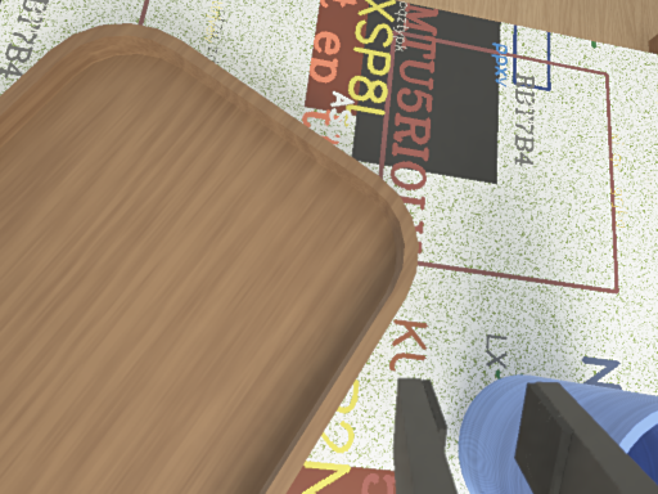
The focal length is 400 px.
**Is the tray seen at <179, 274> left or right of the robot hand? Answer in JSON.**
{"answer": "left"}

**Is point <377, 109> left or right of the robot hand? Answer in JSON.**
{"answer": "left"}

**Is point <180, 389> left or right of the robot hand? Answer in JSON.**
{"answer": "left"}

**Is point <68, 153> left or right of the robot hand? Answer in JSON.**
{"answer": "left"}

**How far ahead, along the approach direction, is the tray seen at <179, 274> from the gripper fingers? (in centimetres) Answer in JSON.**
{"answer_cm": 8.3}

